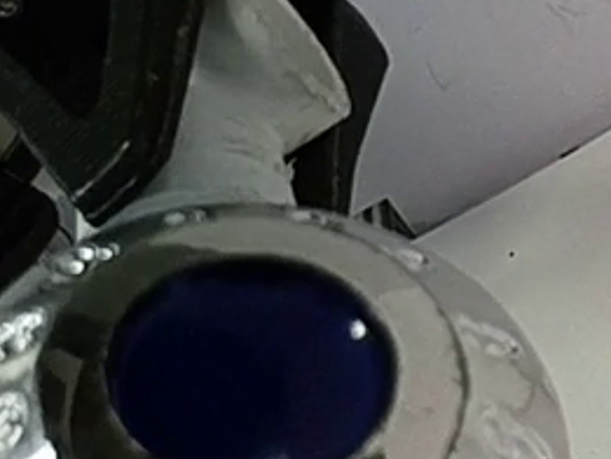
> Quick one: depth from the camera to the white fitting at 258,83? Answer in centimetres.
13.3
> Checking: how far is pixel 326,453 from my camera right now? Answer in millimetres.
75
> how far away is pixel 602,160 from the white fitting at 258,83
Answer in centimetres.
57.3
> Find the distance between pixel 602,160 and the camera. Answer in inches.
25.4
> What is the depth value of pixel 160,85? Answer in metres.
0.118
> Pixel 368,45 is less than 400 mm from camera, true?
Yes
